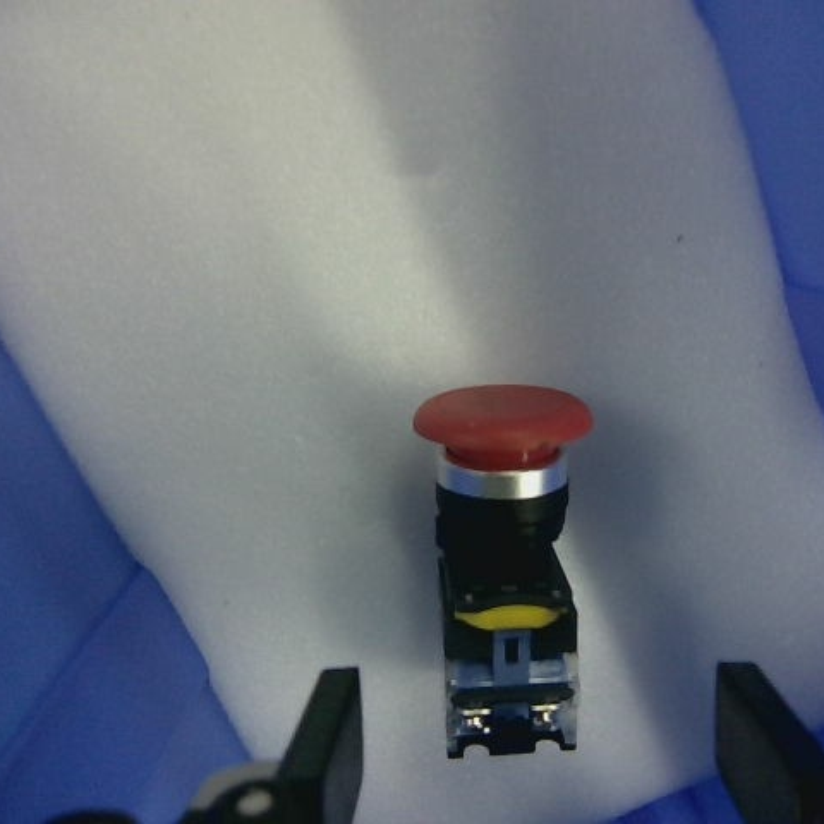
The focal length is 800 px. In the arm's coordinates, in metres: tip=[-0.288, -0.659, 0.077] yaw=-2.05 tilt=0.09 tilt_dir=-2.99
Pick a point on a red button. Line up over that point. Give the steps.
Red button: at (503, 515)
Going straight down, the gripper lands at: (528, 668)
Error right in the picture ≈ -0.004 m
Error up in the picture ≈ 0.034 m
Picture right, in the arm's axes = (cos(yaw), sin(yaw)) = (cos(-2.05), sin(-2.05)) = (-0.461, -0.887)
Picture up, in the arm's axes = (-sin(yaw), cos(yaw)) = (0.887, -0.461)
Move = error right * picture right + error up * picture up = -0.004 * (-0.461, -0.887) + 0.034 * (0.887, -0.461) = (0.032, -0.012) m
New position = tip + move = (-0.288, -0.659) + (0.032, -0.012) = (-0.256, -0.671) m
Distance to move = sqrt(0.032^2 + (-0.012)^2) = 0.034 m
Already lined up (within 0.02 m)? 0.034 >= 0.02, so no
